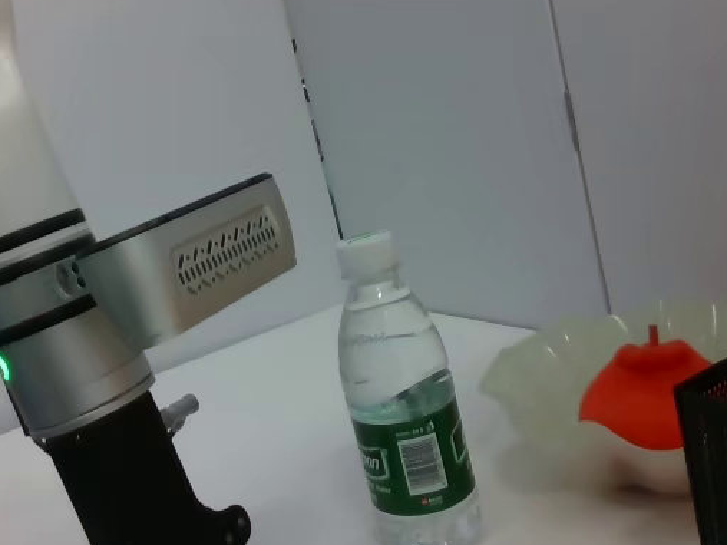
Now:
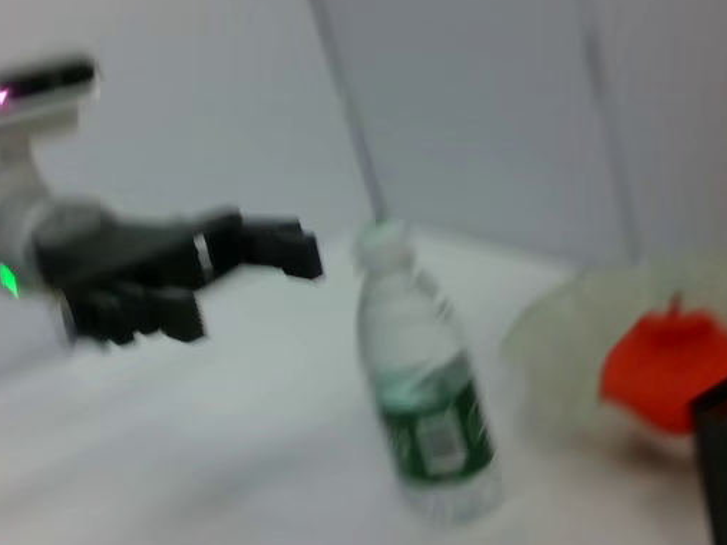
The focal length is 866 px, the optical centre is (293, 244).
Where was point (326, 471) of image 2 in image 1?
[298, 513]
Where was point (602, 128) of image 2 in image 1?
[574, 188]
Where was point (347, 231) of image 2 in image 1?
[319, 308]
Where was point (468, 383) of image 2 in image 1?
[450, 404]
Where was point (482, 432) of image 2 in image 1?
[463, 457]
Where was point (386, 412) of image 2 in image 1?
[365, 427]
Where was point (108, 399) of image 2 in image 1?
hidden
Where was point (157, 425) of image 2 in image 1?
hidden
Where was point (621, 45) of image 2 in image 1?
[591, 104]
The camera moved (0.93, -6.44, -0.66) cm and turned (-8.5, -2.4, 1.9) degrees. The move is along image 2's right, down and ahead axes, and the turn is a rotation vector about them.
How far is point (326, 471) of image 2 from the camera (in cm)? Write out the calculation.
In image 1: (298, 513)
Lens distortion: small
Without the rotation = (298, 513) rotated by (8.5, 2.4, -1.9) degrees = (340, 377)
Parallax in y = 377 - 471 = -94 px
Pixels from centre = 377 - 244 = 133 px
Depth = (focal length × move down - pixels from centre × move ahead) / parallax = (866 × (-6.44) - 133 × (-0.66)) / (-94) = (-5577.04 - (-87.78)) / (-94) = -5489.26 / (-94) = 58.4 cm
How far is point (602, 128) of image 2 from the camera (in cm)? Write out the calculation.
In image 1: (574, 188)
Lens distortion: small
Without the rotation = (574, 188) rotated by (8.5, 2.4, -1.9) degrees = (617, 45)
Parallax in y = 45 - 128 = -83 px
Pixels from centre = 45 - 244 = -199 px
Depth = (focal length × move down - pixels from centre × move ahead) / parallax = (866 × (-6.44) - (-199) × (-0.66)) / (-83) = (-5577.04 - 131.34) / (-83) = -5708.38 / (-83) = 68.8 cm
